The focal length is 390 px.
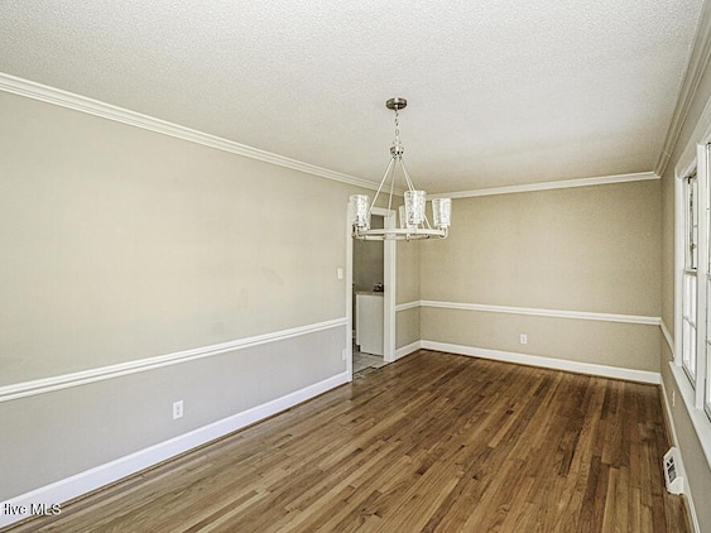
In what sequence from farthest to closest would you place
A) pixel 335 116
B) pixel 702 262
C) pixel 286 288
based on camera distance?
pixel 286 288 > pixel 335 116 > pixel 702 262

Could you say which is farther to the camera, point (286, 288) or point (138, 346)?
point (286, 288)

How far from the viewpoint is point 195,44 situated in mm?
1758

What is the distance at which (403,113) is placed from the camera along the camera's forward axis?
258cm

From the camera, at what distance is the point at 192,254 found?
3.01 metres

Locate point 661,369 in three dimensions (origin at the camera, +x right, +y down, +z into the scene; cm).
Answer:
(335, 113, 430)

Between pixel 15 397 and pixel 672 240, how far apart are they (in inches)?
186

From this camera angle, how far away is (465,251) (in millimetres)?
5761

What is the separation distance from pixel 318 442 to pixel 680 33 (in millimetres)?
3278

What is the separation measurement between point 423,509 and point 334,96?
98.6 inches

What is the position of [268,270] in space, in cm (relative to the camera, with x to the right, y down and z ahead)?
(-82, 4, 364)

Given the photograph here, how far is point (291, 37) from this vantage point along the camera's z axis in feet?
5.56

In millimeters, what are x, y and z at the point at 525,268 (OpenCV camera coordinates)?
(2303, 25, 5285)

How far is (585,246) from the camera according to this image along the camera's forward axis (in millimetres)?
4857

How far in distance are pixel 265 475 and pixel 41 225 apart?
2096 mm

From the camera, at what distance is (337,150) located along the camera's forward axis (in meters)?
3.50

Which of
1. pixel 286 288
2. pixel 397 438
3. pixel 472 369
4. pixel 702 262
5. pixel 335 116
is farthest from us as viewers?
pixel 472 369

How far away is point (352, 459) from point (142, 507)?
137 centimetres

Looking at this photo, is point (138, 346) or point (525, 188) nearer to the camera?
point (138, 346)

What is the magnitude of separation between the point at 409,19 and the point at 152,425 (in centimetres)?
296

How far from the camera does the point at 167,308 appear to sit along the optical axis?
2.85 meters

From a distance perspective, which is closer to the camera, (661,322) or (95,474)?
(95,474)

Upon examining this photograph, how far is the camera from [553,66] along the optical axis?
196cm
